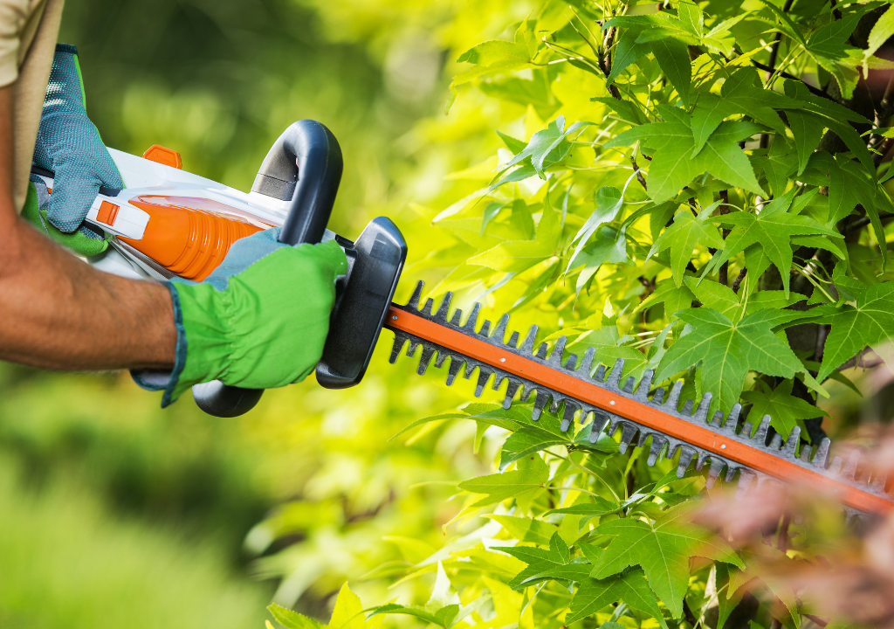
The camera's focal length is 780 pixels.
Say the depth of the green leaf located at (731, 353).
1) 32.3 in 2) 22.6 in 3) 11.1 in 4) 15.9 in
2)
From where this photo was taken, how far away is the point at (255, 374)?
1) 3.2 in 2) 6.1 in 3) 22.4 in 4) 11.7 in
3)
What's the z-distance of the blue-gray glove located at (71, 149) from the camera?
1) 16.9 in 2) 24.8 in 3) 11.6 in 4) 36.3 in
2)
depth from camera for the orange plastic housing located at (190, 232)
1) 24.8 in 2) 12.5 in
1)
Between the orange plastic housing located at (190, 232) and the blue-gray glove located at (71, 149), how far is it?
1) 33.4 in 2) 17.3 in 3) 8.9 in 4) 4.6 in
4)
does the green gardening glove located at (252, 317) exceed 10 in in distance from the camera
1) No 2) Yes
2)
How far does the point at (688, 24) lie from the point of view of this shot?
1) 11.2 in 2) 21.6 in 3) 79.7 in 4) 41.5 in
2)
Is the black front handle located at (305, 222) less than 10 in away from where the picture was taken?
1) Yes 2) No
2)
